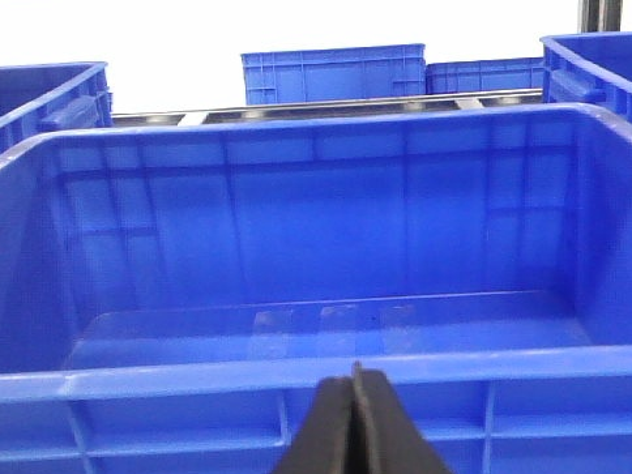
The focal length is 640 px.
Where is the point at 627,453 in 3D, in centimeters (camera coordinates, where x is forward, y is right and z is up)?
(21.9, 10.8, -7.5)

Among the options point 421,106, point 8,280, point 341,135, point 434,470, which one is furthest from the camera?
point 421,106

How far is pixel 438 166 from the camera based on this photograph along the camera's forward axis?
0.499m

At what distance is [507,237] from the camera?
523mm

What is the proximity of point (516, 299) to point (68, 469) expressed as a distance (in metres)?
0.401

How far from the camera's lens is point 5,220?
0.435 metres

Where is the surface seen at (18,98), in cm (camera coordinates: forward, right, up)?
(82.3, -36.8, 17.2)

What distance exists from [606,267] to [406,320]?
0.157 meters

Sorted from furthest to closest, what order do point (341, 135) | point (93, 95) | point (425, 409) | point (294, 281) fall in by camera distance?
point (93, 95), point (294, 281), point (341, 135), point (425, 409)

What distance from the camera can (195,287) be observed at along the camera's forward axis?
21.55 inches

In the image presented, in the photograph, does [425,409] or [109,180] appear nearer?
[425,409]

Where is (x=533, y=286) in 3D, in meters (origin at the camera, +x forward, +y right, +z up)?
(0.542, 0.185, -0.042)

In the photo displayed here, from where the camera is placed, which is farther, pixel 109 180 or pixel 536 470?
pixel 109 180

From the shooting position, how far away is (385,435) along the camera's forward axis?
3.49 inches

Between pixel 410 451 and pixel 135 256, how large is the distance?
48.0cm

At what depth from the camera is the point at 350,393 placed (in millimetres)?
103

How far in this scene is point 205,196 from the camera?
51.3 centimetres

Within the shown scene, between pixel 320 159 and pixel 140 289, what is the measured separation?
7.50 inches

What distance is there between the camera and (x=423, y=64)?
4.938 feet

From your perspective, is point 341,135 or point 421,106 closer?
point 341,135

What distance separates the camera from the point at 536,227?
0.519m

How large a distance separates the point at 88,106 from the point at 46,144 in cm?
25.1
